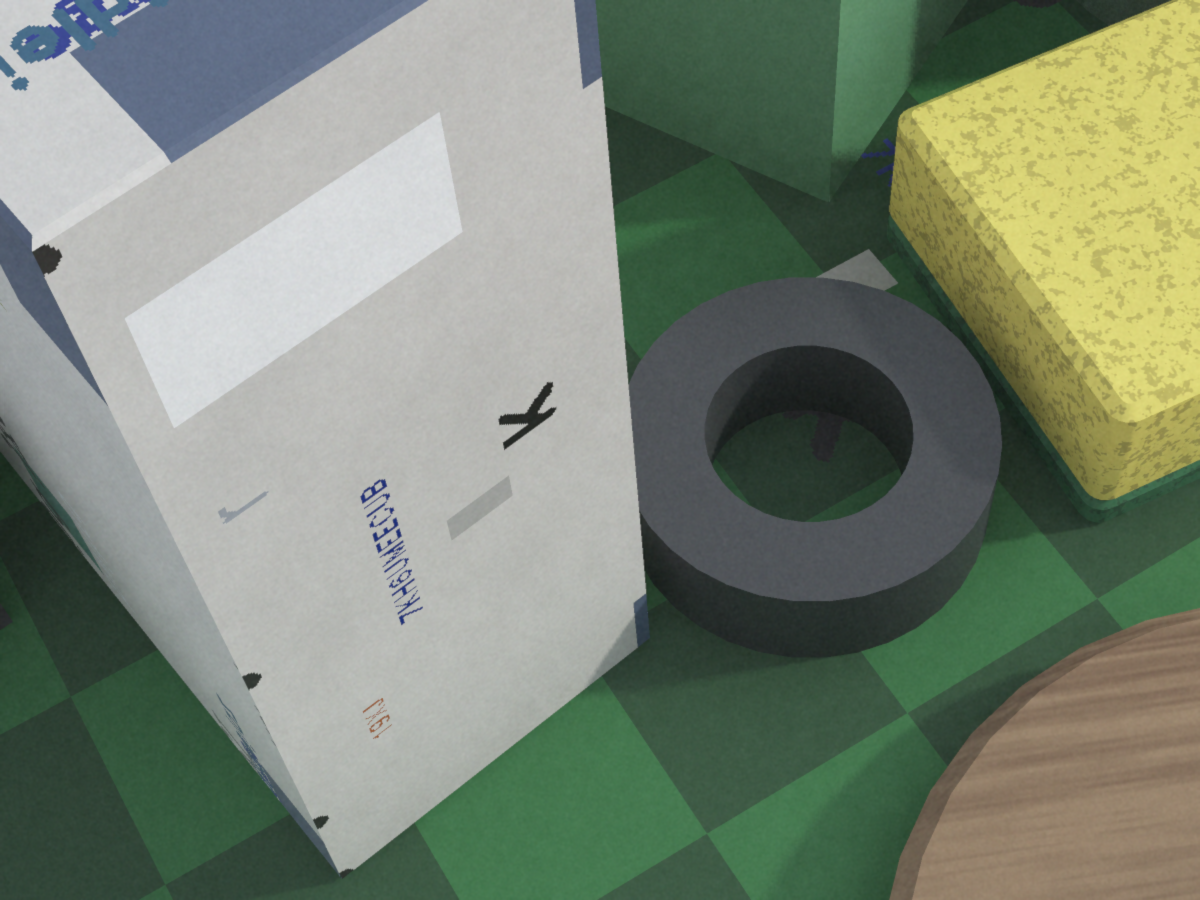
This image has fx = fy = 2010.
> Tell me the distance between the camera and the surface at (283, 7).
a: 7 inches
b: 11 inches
a: 7 inches
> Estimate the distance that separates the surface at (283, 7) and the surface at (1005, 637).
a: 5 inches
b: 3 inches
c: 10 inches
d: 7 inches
d: 7 inches
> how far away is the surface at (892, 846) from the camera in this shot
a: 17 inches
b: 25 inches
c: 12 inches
c: 12 inches
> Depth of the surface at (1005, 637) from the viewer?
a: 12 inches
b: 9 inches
a: 12 inches
